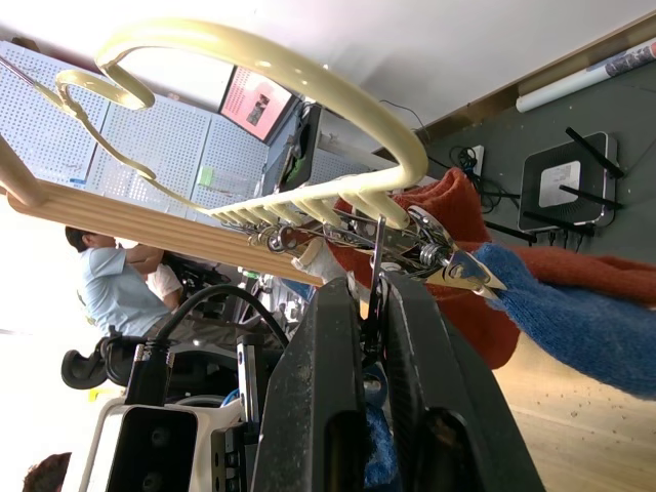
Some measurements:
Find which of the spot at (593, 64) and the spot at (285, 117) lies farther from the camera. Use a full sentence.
Between the spot at (593, 64) and the spot at (285, 117), the object deeper in the scene is the spot at (285, 117).
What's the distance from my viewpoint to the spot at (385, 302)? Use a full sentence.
In this image, the depth of the spot at (385, 302) is roughly 0.089 meters.
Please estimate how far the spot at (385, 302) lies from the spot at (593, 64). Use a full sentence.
The 3D distance between the spot at (385, 302) and the spot at (593, 64) comes to 1.471 meters.
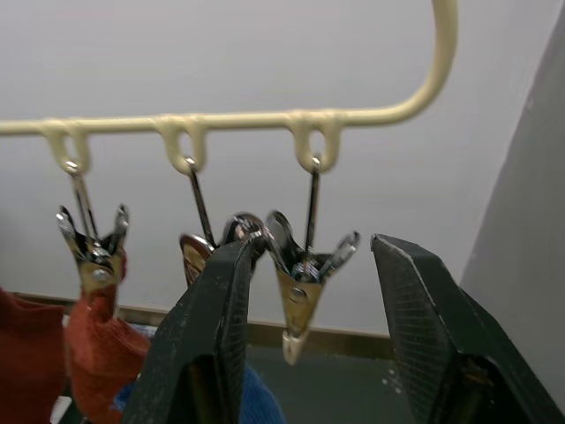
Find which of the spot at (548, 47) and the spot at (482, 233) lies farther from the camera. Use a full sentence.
Between the spot at (548, 47) and the spot at (482, 233), the object deeper in the scene is the spot at (482, 233).
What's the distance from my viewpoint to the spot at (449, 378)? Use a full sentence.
In this image, the depth of the spot at (449, 378) is roughly 0.064 meters.
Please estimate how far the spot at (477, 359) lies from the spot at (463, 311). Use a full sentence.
The 3D distance between the spot at (477, 359) and the spot at (463, 311) comes to 0.009 meters.
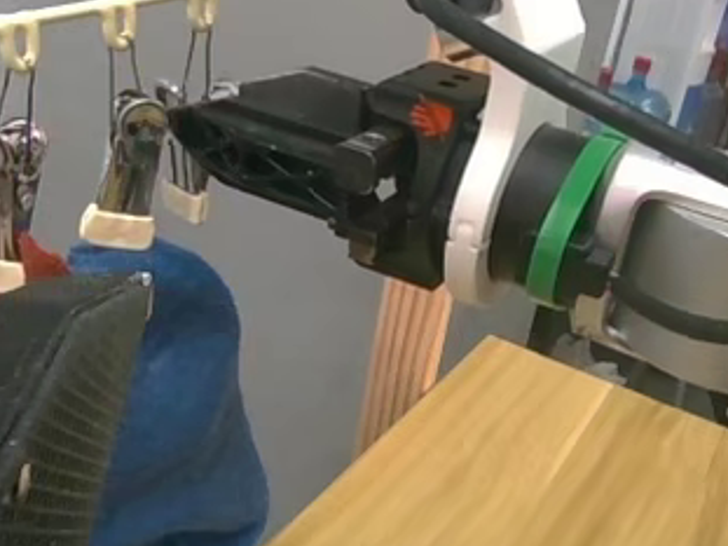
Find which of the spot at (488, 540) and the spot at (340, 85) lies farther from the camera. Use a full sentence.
Between the spot at (488, 540) and the spot at (340, 85), the object deeper in the scene is the spot at (488, 540).
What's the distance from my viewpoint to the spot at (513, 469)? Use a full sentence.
In this image, the depth of the spot at (513, 469) is roughly 0.581 meters.
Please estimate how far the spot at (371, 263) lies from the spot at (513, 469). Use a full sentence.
The 3D distance between the spot at (371, 263) and the spot at (513, 469) comes to 0.343 meters.
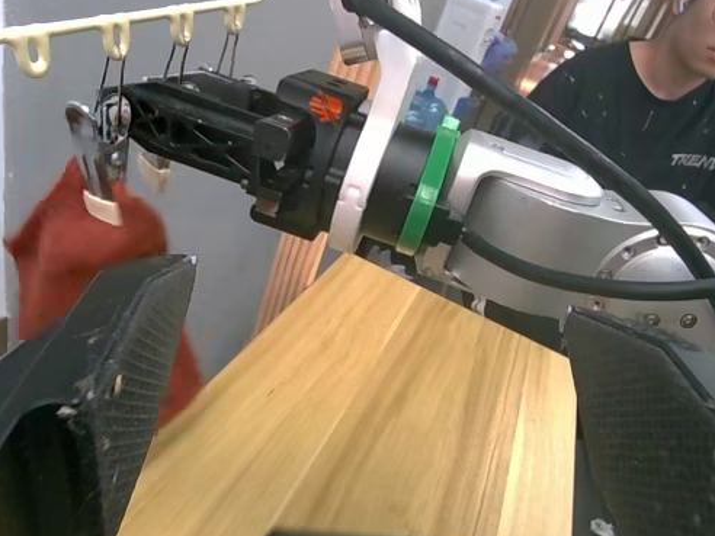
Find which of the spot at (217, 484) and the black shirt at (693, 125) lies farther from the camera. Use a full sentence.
Between the spot at (217, 484) and the black shirt at (693, 125), the object deeper in the scene is the black shirt at (693, 125).
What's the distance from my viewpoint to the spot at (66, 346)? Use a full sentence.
In this image, the depth of the spot at (66, 346) is roughly 0.067 meters.
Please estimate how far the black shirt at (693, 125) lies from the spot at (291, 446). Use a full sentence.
The 3D distance between the black shirt at (693, 125) and the spot at (291, 446) comes to 0.862 meters.
